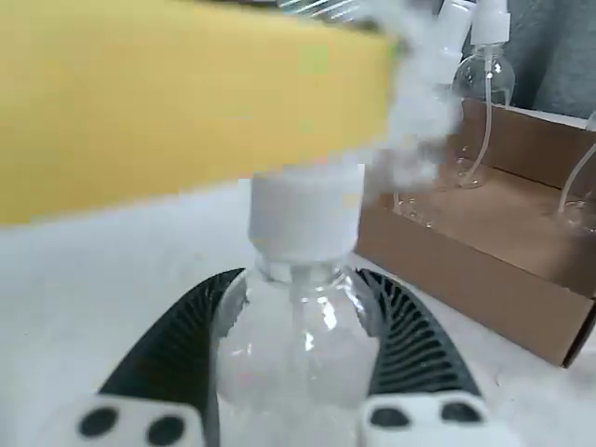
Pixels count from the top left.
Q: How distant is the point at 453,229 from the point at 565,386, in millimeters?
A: Approximately 145 mm.
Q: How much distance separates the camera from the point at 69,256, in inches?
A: Approximately 12.6 in.
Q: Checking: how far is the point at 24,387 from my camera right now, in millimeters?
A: Approximately 235 mm.
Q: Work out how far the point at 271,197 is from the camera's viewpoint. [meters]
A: Approximately 0.093 m.
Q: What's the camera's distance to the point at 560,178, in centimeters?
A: Approximately 35.7 cm.
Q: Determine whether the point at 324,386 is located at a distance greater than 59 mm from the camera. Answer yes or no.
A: Yes.
